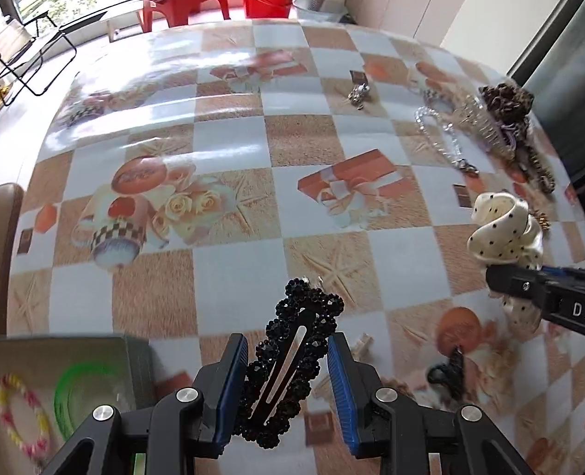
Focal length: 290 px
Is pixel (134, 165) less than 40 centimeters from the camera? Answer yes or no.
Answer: Yes
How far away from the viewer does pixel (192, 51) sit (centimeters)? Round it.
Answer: It's about 29 centimeters away.
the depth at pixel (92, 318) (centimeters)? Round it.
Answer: Close to 17 centimeters.
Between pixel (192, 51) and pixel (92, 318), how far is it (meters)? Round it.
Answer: 0.32 meters or so.
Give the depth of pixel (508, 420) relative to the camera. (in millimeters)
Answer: Estimated at 168 millimeters.
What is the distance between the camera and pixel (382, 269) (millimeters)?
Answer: I'd say 210 millimeters.
